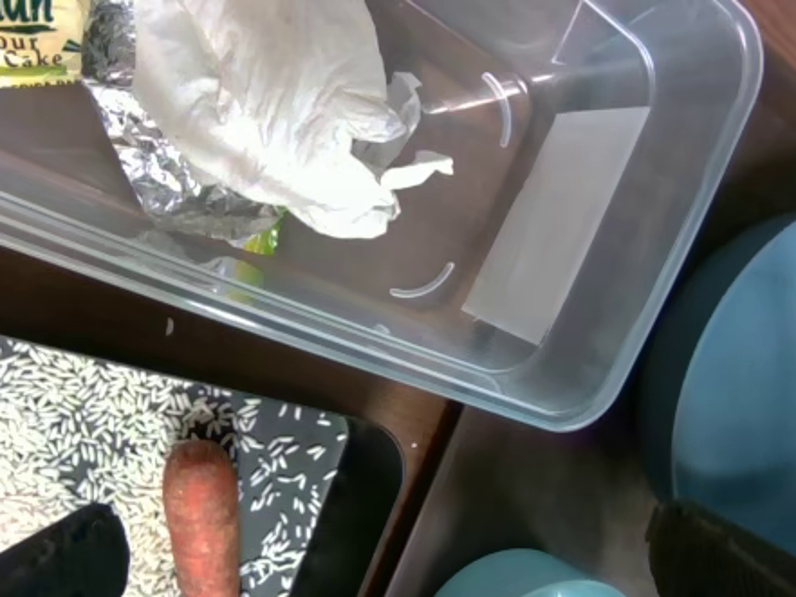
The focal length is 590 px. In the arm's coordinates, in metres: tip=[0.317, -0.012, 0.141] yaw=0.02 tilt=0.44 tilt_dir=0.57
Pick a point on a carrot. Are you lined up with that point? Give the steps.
Carrot: pixel (201, 480)
Spot straight below the gripper: (239, 328)
Error right in the picture: about -0.020 m
Error up in the picture: about -0.049 m
Picture right, in the arm's axes = (cos(yaw), sin(yaw)) = (cos(0.02), sin(0.02)) = (1.000, 0.020)
Picture up, in the arm's axes = (-sin(yaw), cos(yaw)) = (-0.020, 1.000)
Move = error right * picture right + error up * picture up = -0.020 * (1.000, 0.020) + (-0.049) * (-0.020, 1.000) = (-0.019, -0.049) m
Target = tip + move = (0.317, -0.012) + (-0.019, -0.049) = (0.298, -0.061) m
Distance to move = sqrt((-0.019)^2 + (-0.049)^2) = 0.053 m
Lined up (within 0.02 m)? 0.053 >= 0.02, so no
